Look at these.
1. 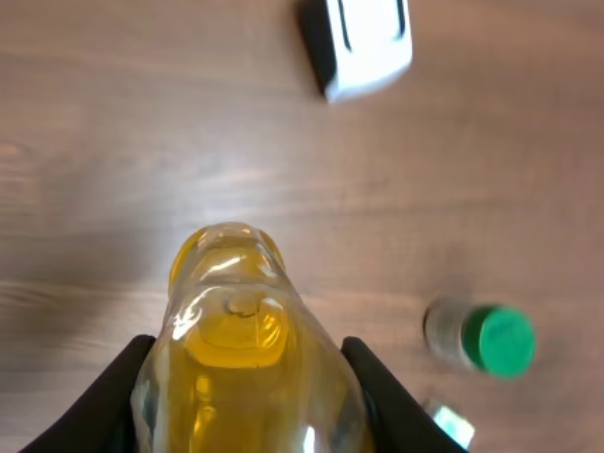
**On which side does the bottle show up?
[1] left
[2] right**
[2]

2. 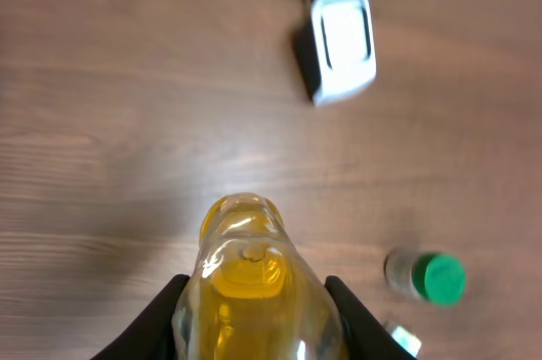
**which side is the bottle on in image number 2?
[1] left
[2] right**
[2]

